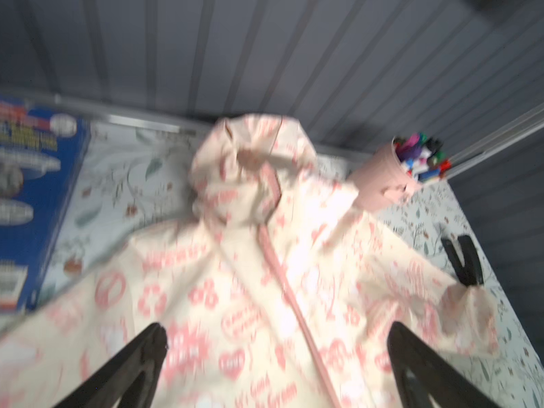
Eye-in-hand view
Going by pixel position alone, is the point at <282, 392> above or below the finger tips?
In the image, the point at <282, 392> is below the finger tips.
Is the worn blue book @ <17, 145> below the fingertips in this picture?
No.
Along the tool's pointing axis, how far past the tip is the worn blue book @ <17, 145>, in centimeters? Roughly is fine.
Still 16 cm.
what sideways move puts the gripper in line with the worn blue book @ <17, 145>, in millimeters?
About 254 mm to the left.
